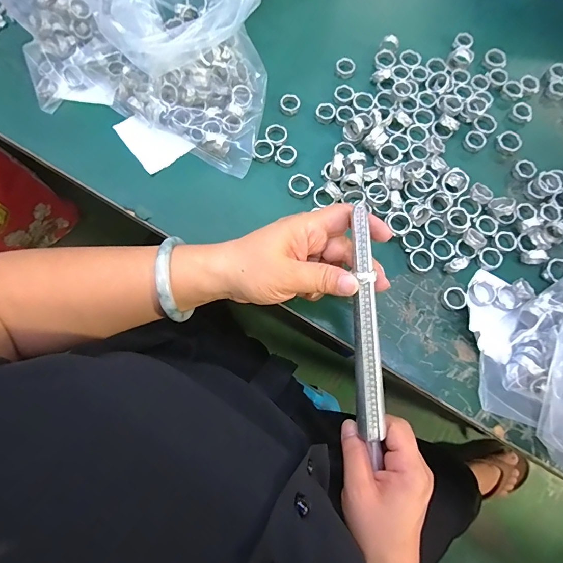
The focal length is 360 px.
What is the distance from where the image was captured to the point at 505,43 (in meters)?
0.404

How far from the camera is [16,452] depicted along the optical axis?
147mm

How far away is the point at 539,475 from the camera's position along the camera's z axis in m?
0.929

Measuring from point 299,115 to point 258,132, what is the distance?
52 mm

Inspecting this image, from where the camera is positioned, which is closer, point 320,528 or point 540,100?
point 320,528

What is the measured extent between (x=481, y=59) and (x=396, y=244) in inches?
9.74

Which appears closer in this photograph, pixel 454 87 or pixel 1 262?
pixel 1 262

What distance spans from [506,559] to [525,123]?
1.066 m

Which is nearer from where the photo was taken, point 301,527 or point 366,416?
point 301,527

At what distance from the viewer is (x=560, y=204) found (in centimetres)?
34.7

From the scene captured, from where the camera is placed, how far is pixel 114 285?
0.265m

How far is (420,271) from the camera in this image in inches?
12.92

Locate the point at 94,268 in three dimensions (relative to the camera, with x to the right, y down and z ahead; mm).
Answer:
(-140, -9, 265)

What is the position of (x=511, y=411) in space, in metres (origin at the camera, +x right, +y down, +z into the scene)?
(0.176, 0.100, 0.274)

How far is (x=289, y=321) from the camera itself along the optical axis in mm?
1049

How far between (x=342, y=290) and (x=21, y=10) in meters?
0.466

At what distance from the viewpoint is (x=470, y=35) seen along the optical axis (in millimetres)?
397

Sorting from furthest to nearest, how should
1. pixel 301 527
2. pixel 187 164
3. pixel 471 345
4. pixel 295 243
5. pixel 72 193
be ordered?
pixel 72 193 > pixel 187 164 > pixel 471 345 > pixel 295 243 > pixel 301 527

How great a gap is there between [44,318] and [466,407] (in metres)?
0.341

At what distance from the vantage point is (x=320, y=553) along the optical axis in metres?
0.185

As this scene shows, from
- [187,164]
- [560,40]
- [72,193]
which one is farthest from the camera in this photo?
[72,193]

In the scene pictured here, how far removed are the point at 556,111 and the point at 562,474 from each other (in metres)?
0.357

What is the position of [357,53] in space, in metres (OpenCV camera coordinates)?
(0.085, -0.254, 0.397)
